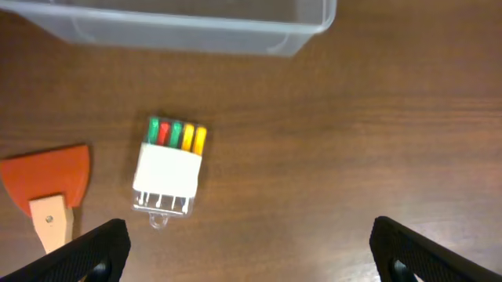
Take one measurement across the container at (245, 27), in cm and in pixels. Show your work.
Physical size ≈ 29.7 cm
Edge pixels: (44, 28), (326, 28)
Apparent size = 326 - 44 = 282 px
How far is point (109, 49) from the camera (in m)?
0.319
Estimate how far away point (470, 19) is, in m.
0.379
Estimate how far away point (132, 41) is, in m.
0.303
